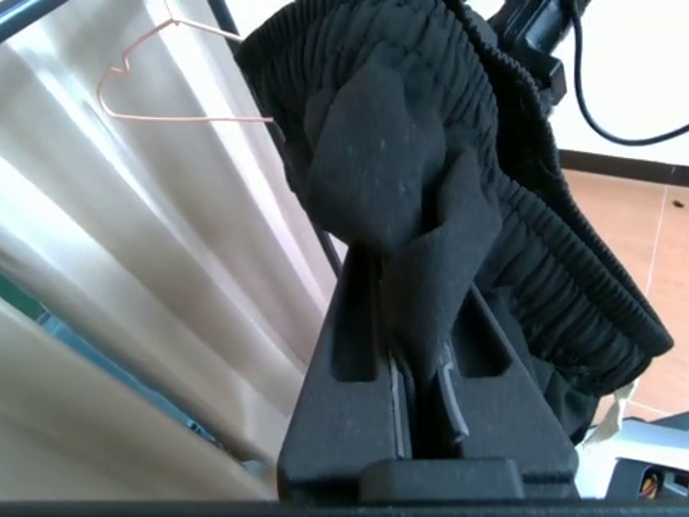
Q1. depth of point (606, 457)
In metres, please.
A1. 0.872

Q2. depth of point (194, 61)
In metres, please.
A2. 0.787

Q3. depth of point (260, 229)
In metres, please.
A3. 1.026

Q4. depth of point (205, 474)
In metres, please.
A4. 1.128

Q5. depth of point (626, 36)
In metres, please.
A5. 1.301

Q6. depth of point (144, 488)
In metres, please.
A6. 1.017

